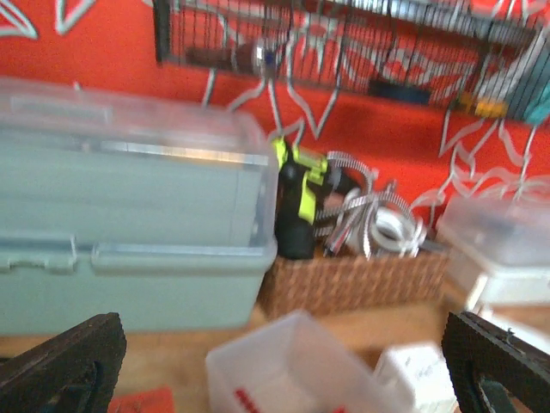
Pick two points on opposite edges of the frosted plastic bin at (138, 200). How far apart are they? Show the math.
True size ≈ 25.2 cm
Opposite edges: (138, 97), (138, 329)
Size in the image = 329 − 97 = 232 px
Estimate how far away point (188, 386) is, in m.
0.31
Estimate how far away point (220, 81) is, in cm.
48.2
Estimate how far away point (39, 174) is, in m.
0.27
